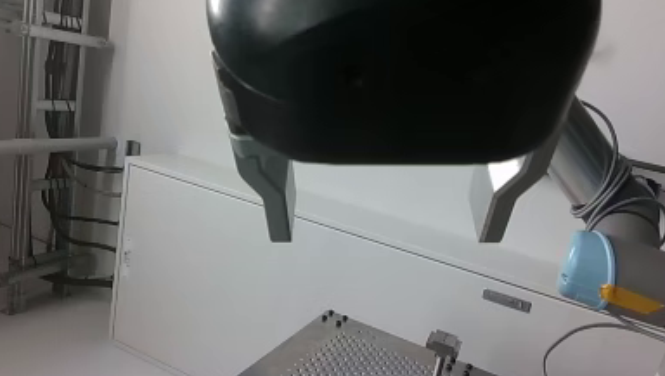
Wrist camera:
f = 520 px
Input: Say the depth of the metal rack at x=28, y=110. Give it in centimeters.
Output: 189.0 centimeters.
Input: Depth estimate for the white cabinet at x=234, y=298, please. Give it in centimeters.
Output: 166.7 centimeters.
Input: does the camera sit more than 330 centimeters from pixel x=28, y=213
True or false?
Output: False.
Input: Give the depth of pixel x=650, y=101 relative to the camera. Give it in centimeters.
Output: 135.5 centimeters.
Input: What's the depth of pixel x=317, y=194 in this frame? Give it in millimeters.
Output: 1779 millimeters.
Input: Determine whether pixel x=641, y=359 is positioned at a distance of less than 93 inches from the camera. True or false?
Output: True.
